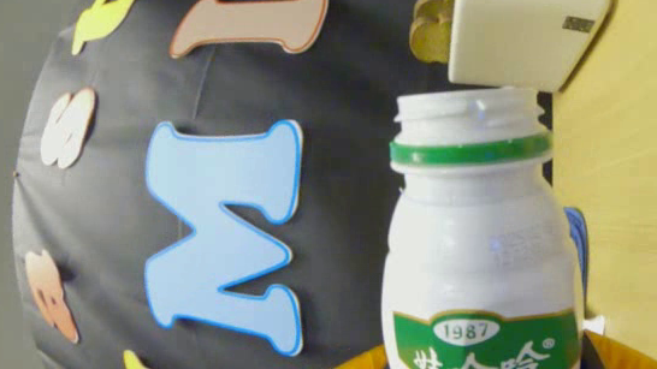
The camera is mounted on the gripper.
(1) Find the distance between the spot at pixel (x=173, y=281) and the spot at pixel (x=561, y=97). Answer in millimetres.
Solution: 710mm.
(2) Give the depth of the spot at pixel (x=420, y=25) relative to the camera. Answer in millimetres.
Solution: 429mm.
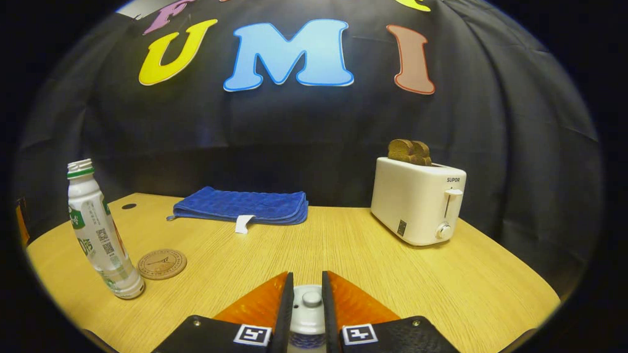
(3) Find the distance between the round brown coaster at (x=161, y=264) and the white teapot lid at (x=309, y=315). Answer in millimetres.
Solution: 247mm.
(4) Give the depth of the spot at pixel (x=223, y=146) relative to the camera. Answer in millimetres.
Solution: 493mm.
